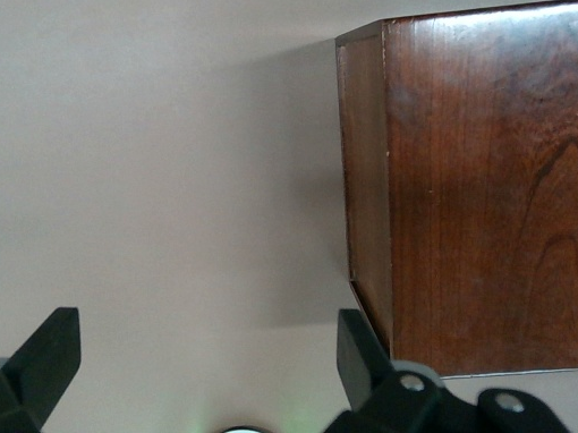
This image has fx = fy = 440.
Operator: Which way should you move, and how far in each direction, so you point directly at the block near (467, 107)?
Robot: Right 20.8 centimeters, then up 9.4 centimeters
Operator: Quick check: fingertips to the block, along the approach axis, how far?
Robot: 21.8 centimeters
